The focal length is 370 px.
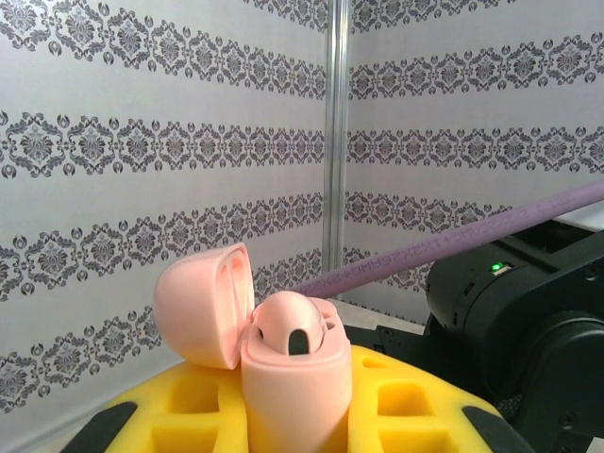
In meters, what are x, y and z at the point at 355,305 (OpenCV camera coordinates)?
(0.143, 0.182, 0.894)

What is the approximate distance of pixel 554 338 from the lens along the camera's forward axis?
12.5 centimetres

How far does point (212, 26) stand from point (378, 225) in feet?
1.649

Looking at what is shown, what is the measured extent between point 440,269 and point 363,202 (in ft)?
2.148

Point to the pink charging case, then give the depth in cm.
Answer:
(293,368), 6.0 cm

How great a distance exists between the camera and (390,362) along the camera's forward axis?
0.076 m

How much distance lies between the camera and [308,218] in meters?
0.833

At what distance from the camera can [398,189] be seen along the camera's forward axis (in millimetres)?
778

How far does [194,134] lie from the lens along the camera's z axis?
574 millimetres

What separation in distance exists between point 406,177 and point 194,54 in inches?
18.13

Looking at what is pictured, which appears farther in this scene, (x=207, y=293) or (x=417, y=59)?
(x=417, y=59)

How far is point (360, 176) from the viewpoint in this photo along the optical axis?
2.716 ft

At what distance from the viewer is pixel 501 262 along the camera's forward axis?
0.156m

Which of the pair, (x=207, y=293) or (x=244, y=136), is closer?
(x=207, y=293)

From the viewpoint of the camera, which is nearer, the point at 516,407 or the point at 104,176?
the point at 516,407

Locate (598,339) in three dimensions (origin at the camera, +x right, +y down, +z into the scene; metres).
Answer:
(0.099, 0.036, 0.120)

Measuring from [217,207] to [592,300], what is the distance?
0.555 m

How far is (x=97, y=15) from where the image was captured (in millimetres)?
443
